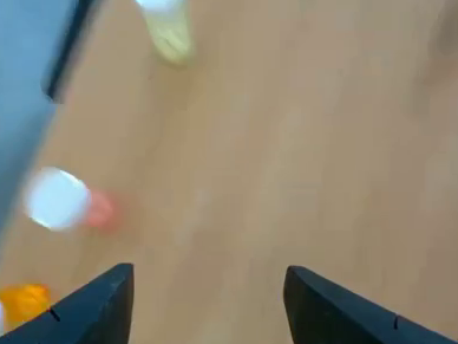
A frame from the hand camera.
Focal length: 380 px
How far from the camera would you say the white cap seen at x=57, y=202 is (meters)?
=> In this image, the depth of the white cap seen at x=57, y=202 is roughly 0.172 meters.
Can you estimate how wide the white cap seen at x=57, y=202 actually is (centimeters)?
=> From the image, the width of the white cap seen at x=57, y=202 is estimated at 2.8 centimeters.
